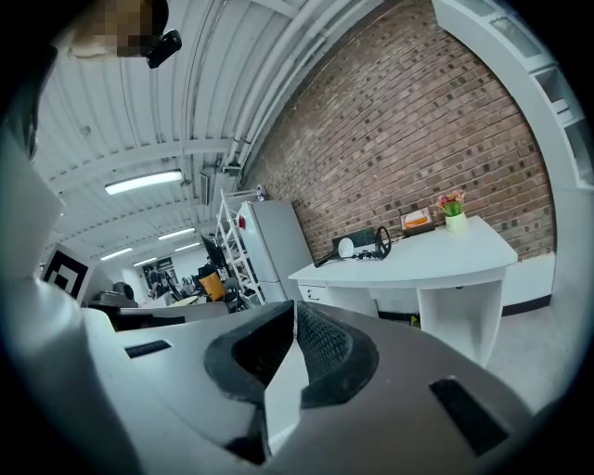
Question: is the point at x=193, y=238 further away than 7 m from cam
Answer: nope

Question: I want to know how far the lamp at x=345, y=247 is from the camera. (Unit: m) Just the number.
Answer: 0.90

